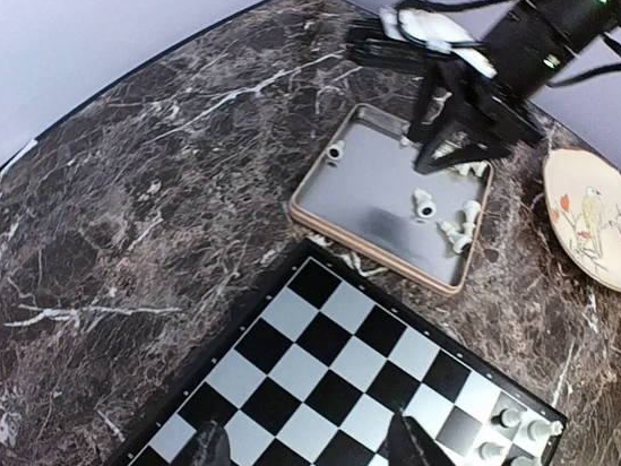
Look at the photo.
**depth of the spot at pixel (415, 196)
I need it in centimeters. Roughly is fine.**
36 centimeters.

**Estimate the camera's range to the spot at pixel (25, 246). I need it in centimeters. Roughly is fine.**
30 centimeters.

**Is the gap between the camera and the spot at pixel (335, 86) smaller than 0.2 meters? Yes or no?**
No.

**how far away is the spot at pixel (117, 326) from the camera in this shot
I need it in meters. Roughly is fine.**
0.28 meters.

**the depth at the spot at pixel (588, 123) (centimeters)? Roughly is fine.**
49 centimeters.

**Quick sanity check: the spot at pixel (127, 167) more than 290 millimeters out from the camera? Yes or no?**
Yes.

